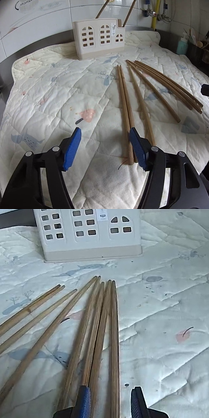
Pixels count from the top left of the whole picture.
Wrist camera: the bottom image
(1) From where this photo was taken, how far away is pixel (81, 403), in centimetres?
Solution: Around 10.0 cm.
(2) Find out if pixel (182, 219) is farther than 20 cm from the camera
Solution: yes
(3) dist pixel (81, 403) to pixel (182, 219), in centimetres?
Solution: About 41.5 cm apart.
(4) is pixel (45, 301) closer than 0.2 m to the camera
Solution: no
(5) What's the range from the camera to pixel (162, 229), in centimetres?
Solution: Approximately 42.6 cm.
